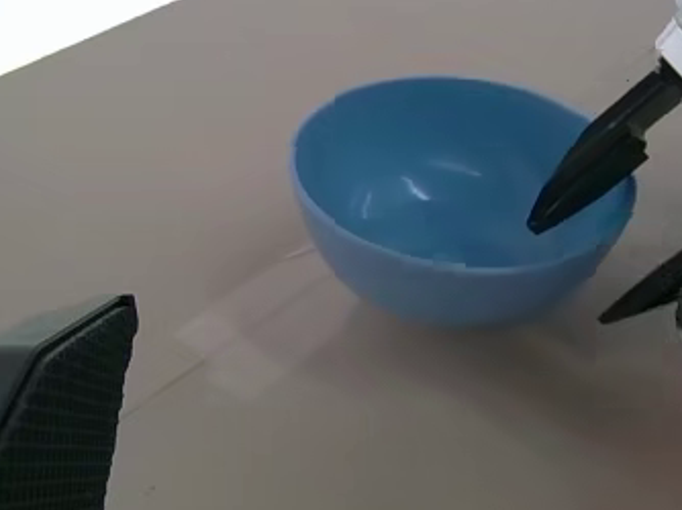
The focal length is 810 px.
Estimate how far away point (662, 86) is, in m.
0.259
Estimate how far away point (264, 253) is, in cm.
38.6
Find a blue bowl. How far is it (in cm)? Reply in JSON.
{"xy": [419, 174], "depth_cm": 37.9}
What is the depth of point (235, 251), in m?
0.391
